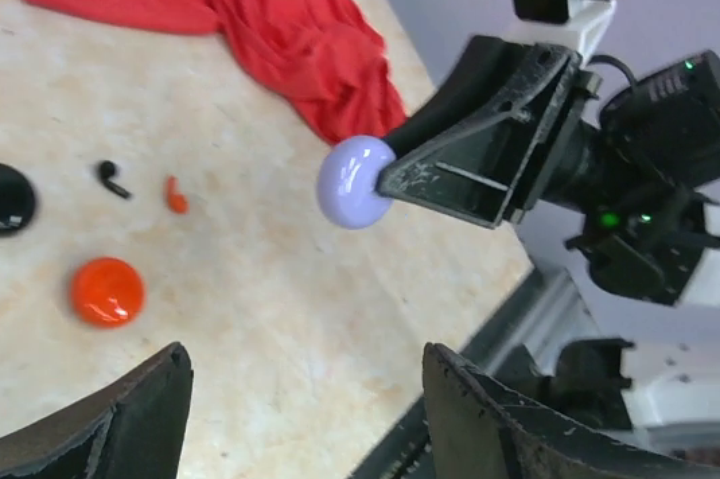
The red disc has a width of 1.9 in.
